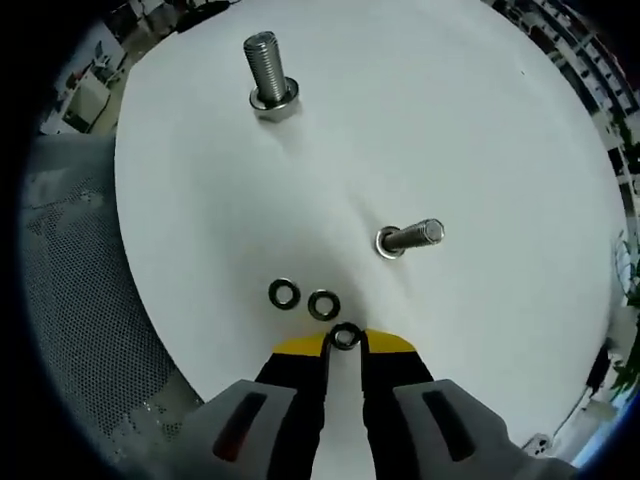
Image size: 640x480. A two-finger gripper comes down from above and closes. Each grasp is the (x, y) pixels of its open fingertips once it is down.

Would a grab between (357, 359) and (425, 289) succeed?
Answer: No

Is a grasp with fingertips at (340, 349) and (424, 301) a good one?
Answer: No

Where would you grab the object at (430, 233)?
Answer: [[373, 278], [431, 203]]

